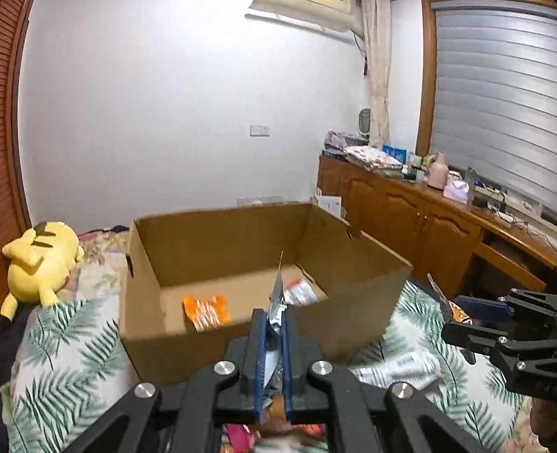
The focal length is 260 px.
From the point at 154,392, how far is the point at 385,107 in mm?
2313

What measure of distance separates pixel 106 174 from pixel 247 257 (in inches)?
67.76

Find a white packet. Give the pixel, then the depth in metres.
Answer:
[400,368], 0.253 metres

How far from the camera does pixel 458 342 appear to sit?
13.7cm

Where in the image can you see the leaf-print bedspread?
(64, 357)

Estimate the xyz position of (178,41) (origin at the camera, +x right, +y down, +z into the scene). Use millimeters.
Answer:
(-713, -1361, 1421)

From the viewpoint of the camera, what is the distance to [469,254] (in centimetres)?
111.1

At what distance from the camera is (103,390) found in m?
0.199

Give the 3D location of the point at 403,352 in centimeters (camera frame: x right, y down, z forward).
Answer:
(17.6, 17.2, 29.9)

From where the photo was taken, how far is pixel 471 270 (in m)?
1.145

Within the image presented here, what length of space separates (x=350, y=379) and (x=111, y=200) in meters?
2.073

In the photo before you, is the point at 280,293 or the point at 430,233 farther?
the point at 430,233

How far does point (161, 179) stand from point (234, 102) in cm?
81.2

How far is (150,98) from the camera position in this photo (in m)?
1.525

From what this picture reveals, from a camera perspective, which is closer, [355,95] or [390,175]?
[390,175]

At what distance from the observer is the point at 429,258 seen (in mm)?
1368

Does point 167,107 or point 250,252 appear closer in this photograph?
point 250,252

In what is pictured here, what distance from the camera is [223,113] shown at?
5.979 ft

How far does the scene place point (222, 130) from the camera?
1.873 metres
